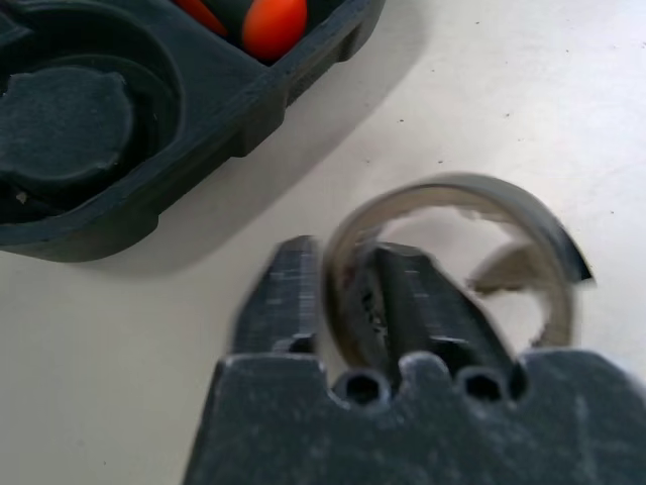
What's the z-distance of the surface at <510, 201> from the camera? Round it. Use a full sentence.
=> From the lens, the surface at <510, 201> is about 9 cm away.
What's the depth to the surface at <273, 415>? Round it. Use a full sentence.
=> Seen from the camera, the surface at <273, 415> lies at a depth of 5 cm.
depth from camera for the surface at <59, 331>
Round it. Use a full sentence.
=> From the lens, the surface at <59, 331> is about 10 cm away.
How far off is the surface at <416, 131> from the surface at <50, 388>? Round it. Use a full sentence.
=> The real-world distance between the surface at <50, 388> and the surface at <416, 131> is approximately 12 cm.
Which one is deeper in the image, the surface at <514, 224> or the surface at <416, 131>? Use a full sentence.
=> Of the surface at <416, 131> and the surface at <514, 224>, the more distant from the viewpoint is the surface at <416, 131>.
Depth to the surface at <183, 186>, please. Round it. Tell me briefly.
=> The depth at the surface at <183, 186> is 10 cm.
